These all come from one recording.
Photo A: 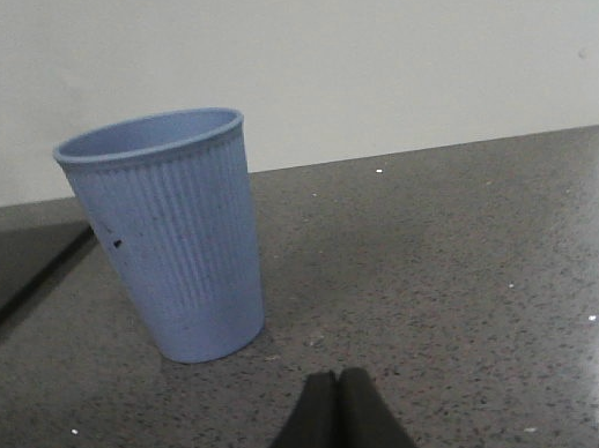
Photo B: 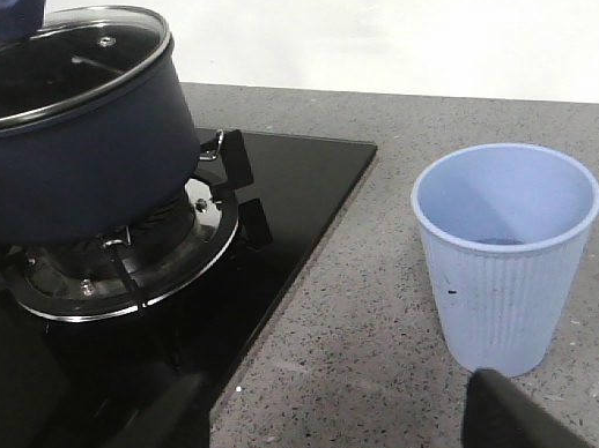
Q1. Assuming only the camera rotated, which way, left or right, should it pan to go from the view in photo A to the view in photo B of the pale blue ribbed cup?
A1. left

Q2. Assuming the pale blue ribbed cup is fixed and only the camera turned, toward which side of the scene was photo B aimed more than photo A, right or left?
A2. left

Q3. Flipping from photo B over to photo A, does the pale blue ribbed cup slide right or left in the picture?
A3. left

